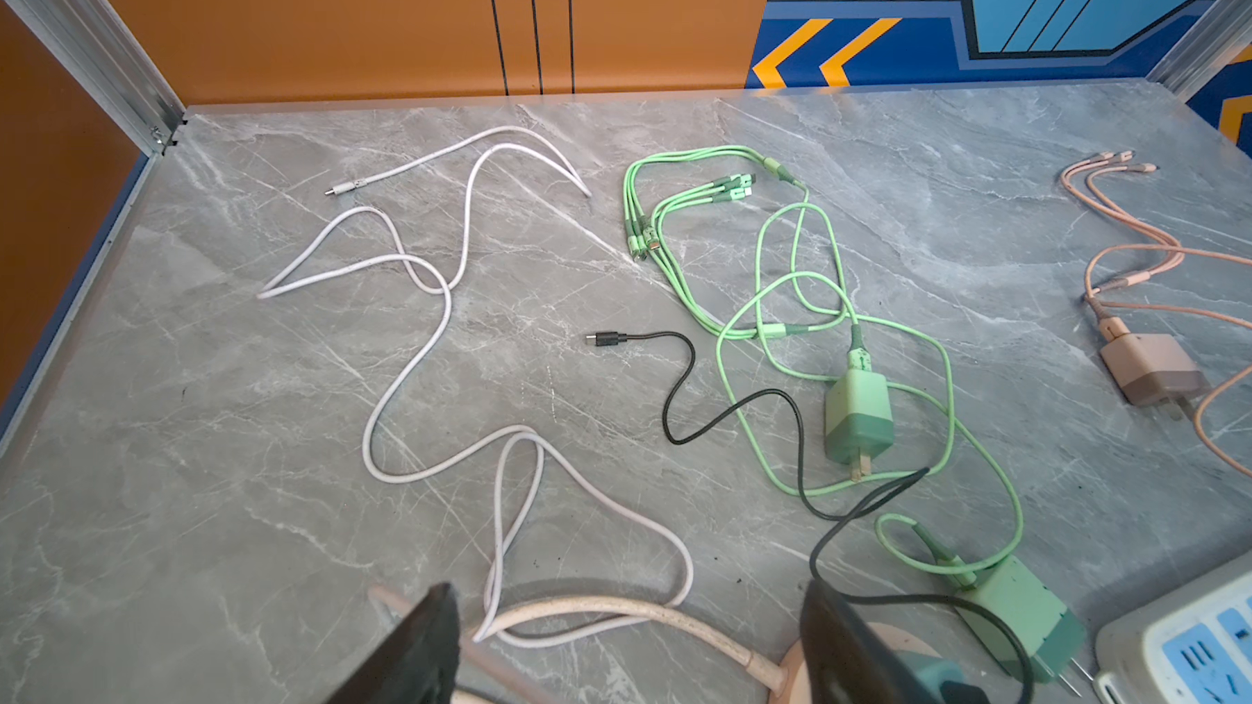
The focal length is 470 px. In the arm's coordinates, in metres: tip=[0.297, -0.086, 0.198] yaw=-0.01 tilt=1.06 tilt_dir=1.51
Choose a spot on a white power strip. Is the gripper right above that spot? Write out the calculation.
White power strip: at (1129, 644)
Spot straight below the gripper: (605, 647)
Gap right in the picture: about 0.277 m
Gap up in the picture: about -0.001 m
Picture right, in the arm's axes = (cos(yaw), sin(yaw)) = (cos(-0.01), sin(-0.01)) = (1.000, -0.010)
Picture up, in the arm's axes = (-sin(yaw), cos(yaw)) = (0.010, 1.000)
Move = gap right * picture right + gap up * picture up = 0.277 * (1.000, -0.010) + (-0.001) * (0.010, 1.000) = (0.277, -0.004) m
Goal = tip + move = (0.297, -0.086) + (0.277, -0.004) = (0.574, -0.090) m
Length of the move = sqrt(0.277^2 + (-0.004)^2) = 0.277 m
Lined up (within 0.02 m)? 0.277 >= 0.02, so no
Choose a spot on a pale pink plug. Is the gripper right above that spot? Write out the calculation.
Pale pink plug: at (1150, 369)
Spot straight below the gripper: (605, 647)
Gap right in the picture: about 0.384 m
Gap up in the picture: about 0.156 m
Picture right, in the arm's axes = (cos(yaw), sin(yaw)) = (cos(-0.01), sin(-0.01)) = (1.000, -0.010)
Picture up, in the arm's axes = (-sin(yaw), cos(yaw)) = (0.010, 1.000)
Move = gap right * picture right + gap up * picture up = 0.384 * (1.000, -0.010) + 0.156 * (0.010, 1.000) = (0.386, 0.152) m
Goal = tip + move = (0.297, -0.086) + (0.386, 0.152) = (0.683, 0.066) m
Length of the move = sqrt(0.386^2 + 0.152^2) = 0.415 m
Lined up (within 0.02 m)? 0.415 >= 0.02, so no
